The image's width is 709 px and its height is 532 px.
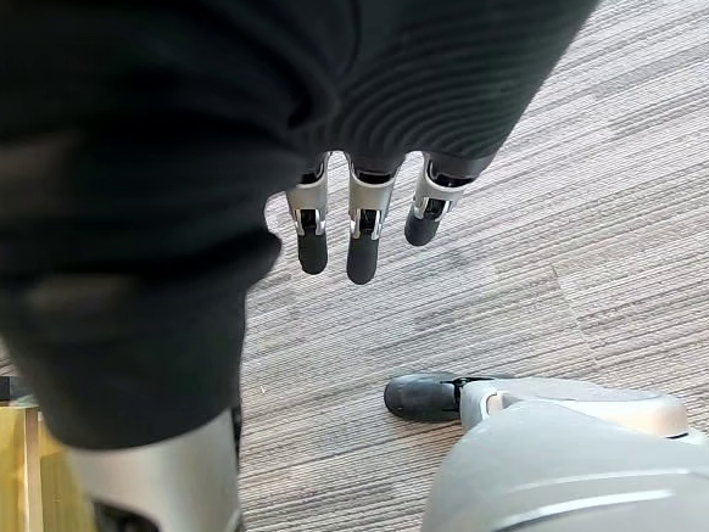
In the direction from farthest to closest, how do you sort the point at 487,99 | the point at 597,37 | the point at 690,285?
1. the point at 597,37
2. the point at 690,285
3. the point at 487,99

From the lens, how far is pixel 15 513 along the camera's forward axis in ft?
1.11

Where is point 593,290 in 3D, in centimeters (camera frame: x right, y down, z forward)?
(31.7, 3.3, 50.6)

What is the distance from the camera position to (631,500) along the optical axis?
86mm

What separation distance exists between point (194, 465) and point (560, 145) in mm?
640

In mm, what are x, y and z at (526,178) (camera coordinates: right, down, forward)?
(254, -129, 567)

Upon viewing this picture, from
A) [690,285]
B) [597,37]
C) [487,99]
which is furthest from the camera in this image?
[597,37]

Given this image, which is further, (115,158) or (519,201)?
(519,201)

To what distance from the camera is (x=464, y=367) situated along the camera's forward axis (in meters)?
0.52

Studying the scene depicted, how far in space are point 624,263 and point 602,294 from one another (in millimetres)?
49

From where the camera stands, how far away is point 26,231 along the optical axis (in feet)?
0.13

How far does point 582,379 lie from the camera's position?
484 millimetres

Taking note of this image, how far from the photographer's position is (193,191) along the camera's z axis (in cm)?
4.4

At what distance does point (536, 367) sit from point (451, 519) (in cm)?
44.4

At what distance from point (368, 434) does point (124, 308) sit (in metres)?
0.54

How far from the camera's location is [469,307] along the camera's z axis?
0.54 metres

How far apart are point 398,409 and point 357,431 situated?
7.5 cm

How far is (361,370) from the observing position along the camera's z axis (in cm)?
55.5

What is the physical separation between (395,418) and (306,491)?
0.17m

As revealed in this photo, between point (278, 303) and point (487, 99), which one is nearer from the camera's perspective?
point (487, 99)

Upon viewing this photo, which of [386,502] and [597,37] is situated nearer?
[386,502]

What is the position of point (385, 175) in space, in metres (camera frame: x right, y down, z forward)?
(0.010, -0.029, 0.123)

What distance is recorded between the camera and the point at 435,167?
11.0cm
